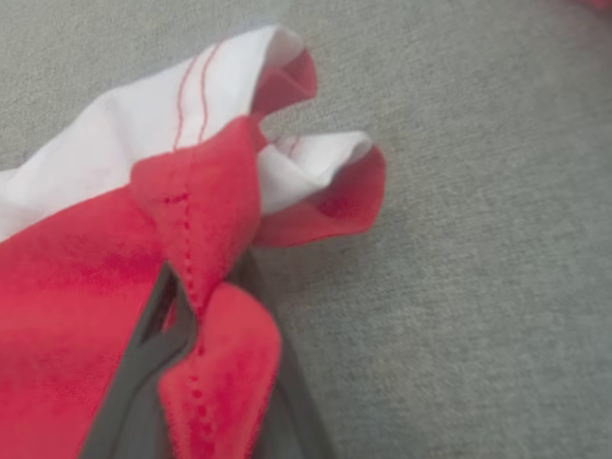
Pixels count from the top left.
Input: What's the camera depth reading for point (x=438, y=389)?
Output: Around 11.9 cm.
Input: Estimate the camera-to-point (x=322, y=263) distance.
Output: It's roughly 13.6 cm from the lens.
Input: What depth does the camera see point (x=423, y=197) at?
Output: It's roughly 13.6 cm from the lens.
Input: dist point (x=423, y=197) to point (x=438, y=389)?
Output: Best guess: 4.5 cm.
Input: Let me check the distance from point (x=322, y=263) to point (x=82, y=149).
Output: Around 6.6 cm, point to point.
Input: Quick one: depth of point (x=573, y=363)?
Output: The depth is 11.4 cm.
